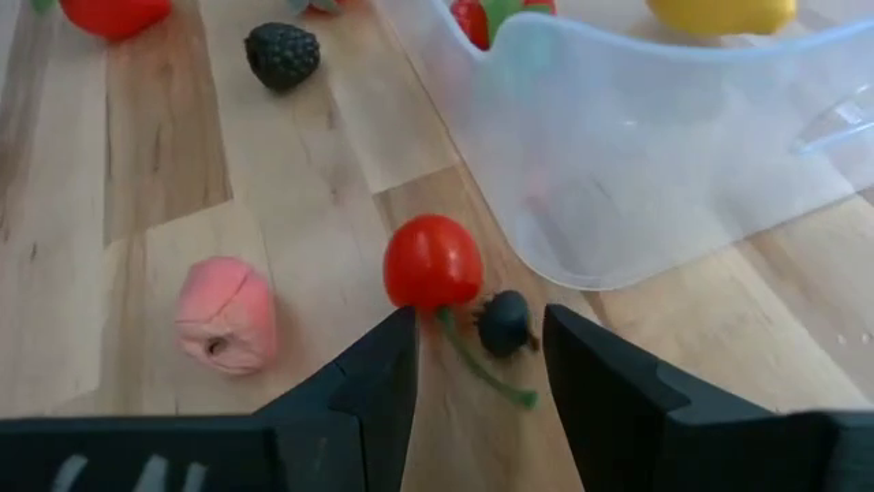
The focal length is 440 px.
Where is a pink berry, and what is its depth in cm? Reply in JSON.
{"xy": [226, 315], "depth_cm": 10.3}
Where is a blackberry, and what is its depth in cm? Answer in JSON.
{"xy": [283, 59], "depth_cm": 16.3}
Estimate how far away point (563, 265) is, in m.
0.13
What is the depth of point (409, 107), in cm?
16.6
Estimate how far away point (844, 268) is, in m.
0.12
